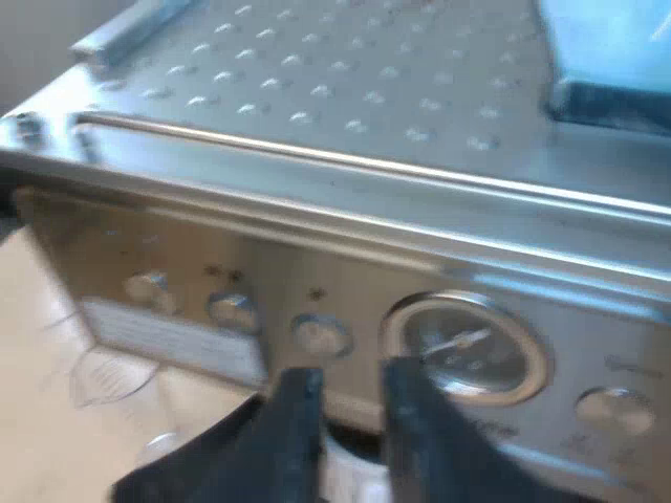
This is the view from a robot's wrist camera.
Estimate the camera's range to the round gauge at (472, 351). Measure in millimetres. roughly 184 mm
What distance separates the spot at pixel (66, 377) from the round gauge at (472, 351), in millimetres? roughly 446 mm
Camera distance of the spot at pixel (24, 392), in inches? roughly 20.7 in
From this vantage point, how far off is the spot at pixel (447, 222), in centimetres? roughly 16.1 cm
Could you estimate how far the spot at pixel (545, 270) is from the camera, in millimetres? roughly 154 mm
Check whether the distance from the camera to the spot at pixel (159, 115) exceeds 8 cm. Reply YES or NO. YES
